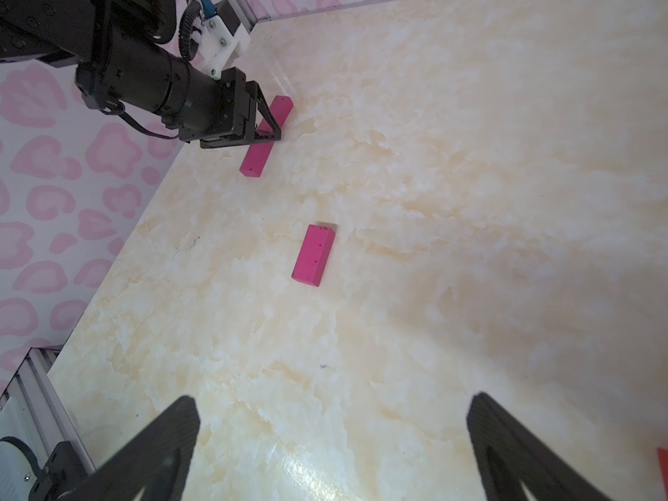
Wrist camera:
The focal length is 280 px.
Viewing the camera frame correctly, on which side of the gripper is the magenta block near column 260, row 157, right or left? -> Left
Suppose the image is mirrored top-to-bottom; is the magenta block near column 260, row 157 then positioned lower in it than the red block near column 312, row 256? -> Yes
